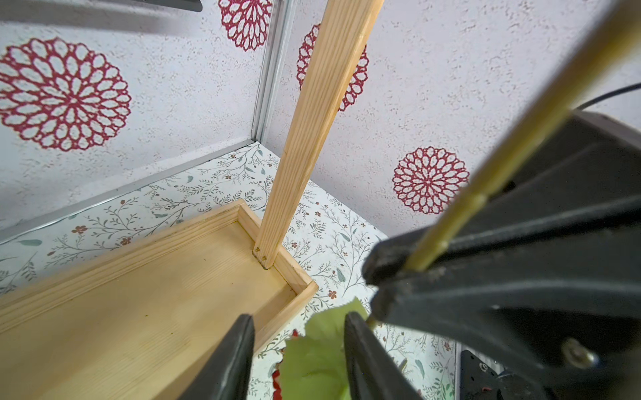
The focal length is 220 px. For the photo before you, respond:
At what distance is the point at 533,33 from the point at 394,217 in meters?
0.44

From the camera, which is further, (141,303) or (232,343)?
(141,303)

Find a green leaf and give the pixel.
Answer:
[319, 350]

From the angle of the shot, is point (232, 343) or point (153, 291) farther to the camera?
point (153, 291)

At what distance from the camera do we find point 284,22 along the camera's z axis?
0.58 metres

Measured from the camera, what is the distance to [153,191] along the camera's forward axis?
477mm

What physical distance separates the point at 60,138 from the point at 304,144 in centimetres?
42.3

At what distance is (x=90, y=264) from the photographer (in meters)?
0.32

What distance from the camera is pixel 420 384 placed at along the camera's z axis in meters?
0.39

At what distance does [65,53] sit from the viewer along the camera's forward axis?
329 millimetres

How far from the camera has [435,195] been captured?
56.9 centimetres

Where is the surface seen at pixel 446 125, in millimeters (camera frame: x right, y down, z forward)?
(313, -150, 493)

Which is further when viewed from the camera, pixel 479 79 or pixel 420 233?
pixel 479 79

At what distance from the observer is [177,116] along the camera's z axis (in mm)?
527

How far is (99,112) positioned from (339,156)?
0.54 meters

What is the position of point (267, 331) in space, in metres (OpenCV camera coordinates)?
(-0.054, 0.181, 0.326)

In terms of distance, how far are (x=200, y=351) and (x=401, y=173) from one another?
0.55 meters

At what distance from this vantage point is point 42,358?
0.27 m
